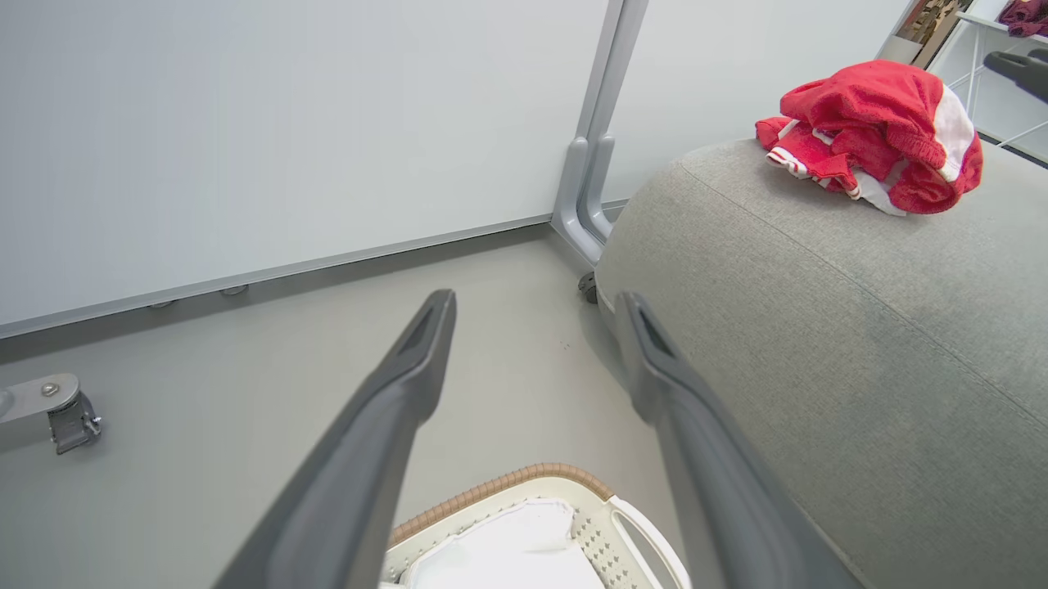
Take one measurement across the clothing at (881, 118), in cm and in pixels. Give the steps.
True span ≈ 13.2 cm
Endpoints: (850, 196), (903, 64)
Span in the image = √((903 − 850)² + (196 − 64)²) = 142 px
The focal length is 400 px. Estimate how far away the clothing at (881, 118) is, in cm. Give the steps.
Depth = focal length × true span / span in the image = 400 × 13.2 / 142 = 37.2 cm
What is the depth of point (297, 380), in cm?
57.8
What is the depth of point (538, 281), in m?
0.82
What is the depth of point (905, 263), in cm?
36.4
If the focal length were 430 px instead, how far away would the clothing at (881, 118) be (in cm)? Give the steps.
Depth = focal length × true span / span in the image = 430 × 13.2 / 142 = 40.0 cm
